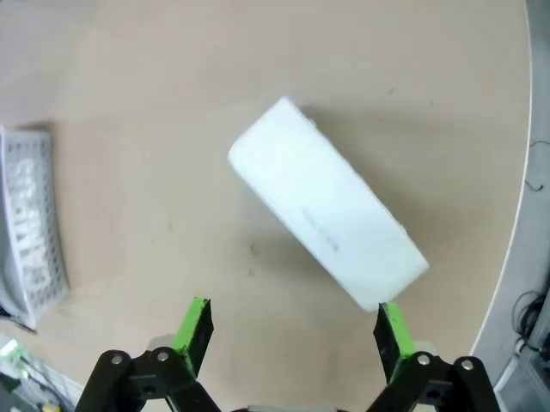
What depth would a depth sensor at the camera report for the surface at x=236, y=230? Measure in m. Answer: 0.240m.
Distance from camera: which is greater, the surface at x=210, y=131 or the surface at x=128, y=250? Answer: The surface at x=128, y=250.
How far away does the surface at x=96, y=98 sit from the point where this was shot? Measure in m. Answer: 0.251m.
Compute the depth of the surface at x=187, y=390 in camera coordinates. Measure in m. Answer: 0.081m.
